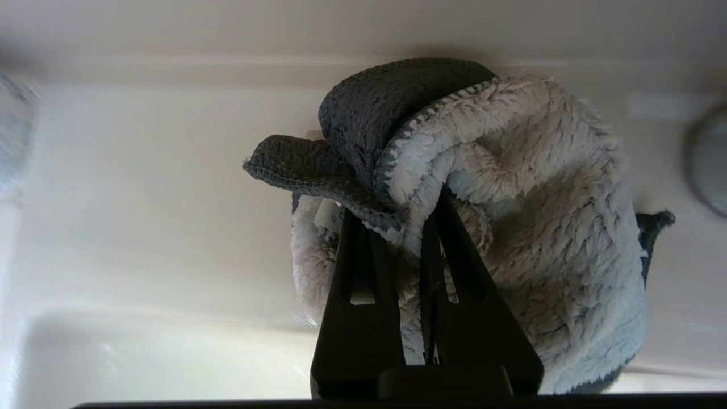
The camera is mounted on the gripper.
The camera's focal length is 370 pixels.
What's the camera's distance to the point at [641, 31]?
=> 16.5 cm
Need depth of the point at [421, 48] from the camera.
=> 19.0 cm
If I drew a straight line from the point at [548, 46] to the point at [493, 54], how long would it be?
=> 2.5 cm
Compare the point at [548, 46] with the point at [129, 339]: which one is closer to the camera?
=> the point at [548, 46]
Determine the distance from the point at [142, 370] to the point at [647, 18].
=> 31.8 cm
